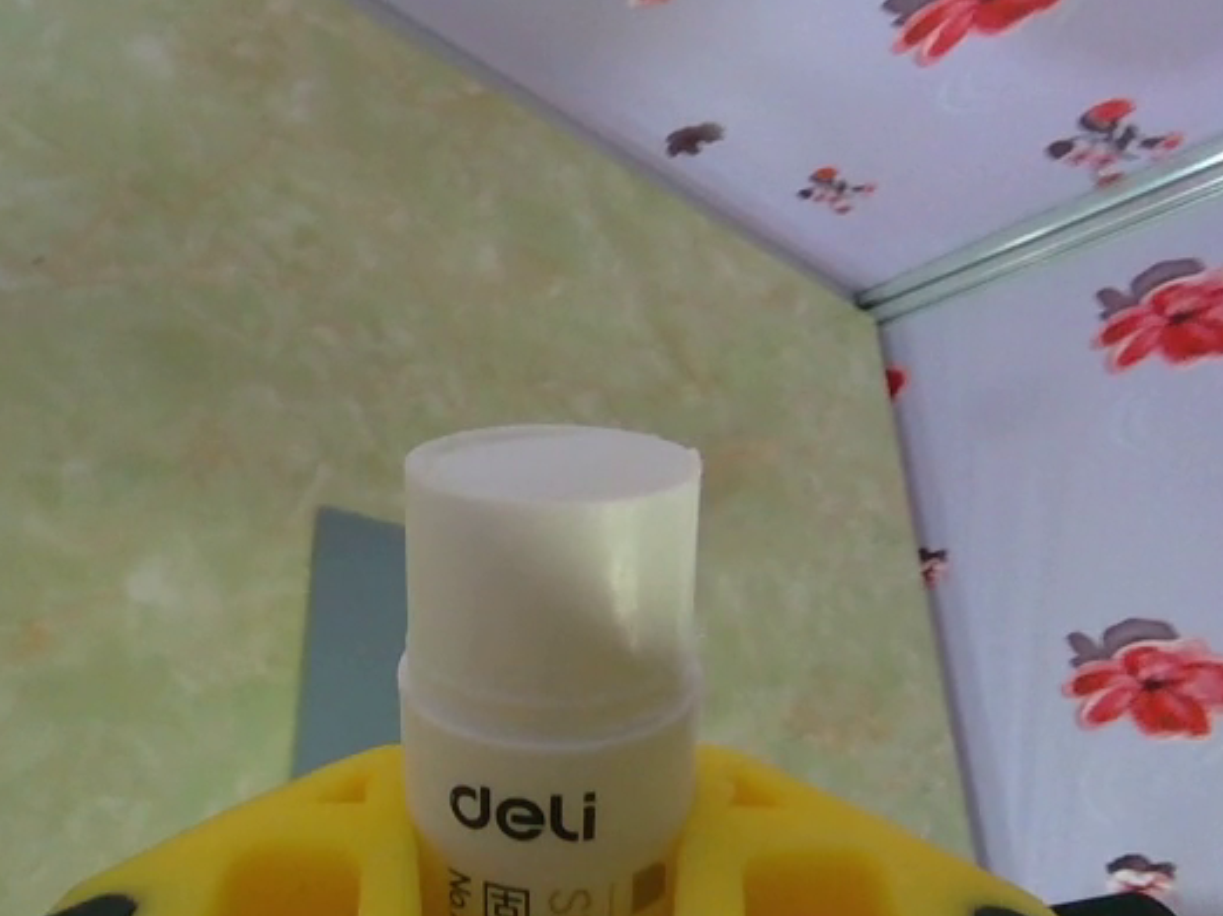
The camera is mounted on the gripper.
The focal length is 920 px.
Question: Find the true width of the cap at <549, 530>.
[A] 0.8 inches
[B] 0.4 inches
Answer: A

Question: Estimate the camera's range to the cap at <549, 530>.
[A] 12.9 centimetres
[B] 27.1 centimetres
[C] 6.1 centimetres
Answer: C

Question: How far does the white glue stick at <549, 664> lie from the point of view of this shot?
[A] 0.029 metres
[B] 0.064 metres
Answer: B

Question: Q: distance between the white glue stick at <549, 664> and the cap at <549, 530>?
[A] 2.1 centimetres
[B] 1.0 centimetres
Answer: B

